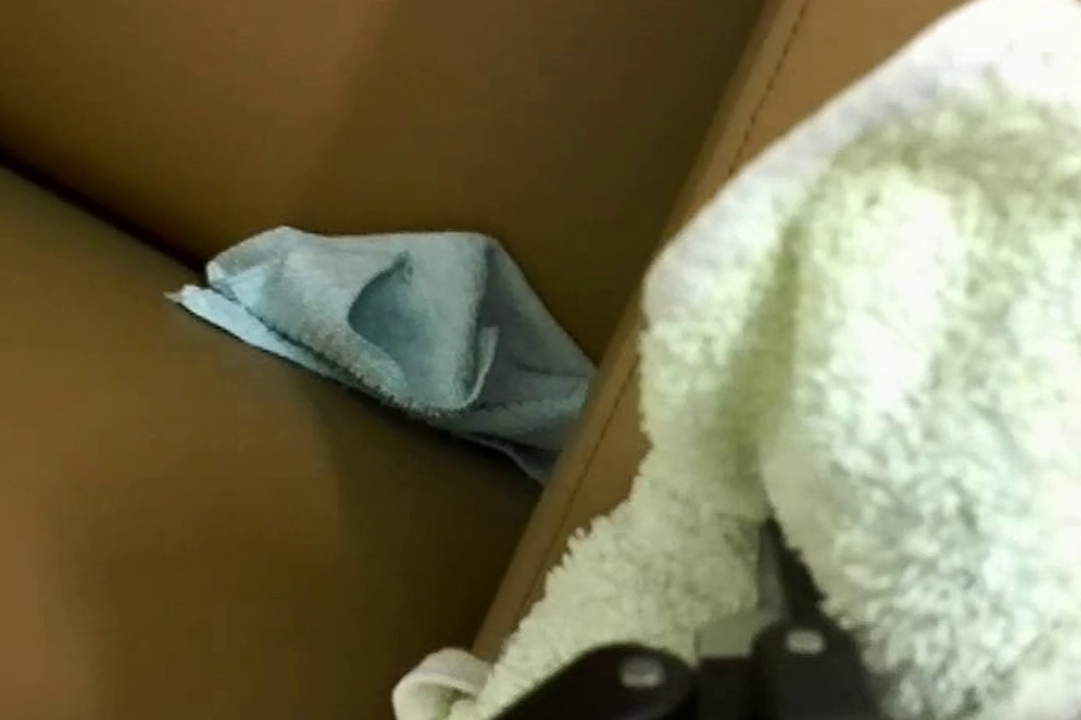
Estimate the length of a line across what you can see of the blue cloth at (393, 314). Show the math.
Physical size ~ 8.3 cm
Endpoints: (358, 390), (432, 234)
Size in the image = sqrt((432 - 358)**2 + (390 - 234)**2) = 173 px
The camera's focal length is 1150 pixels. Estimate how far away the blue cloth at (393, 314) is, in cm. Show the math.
Depth = focal length * physical size / size in the image = 1150 * 8.3 / 173 = 55.2 cm
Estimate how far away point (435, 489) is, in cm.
50.9
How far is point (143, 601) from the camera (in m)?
0.352
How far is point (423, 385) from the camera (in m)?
0.520
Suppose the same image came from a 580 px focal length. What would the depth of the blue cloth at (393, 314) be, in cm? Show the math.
Depth = focal length * physical size / size in the image = 580 * 8.3 / 173 = 27.8 cm
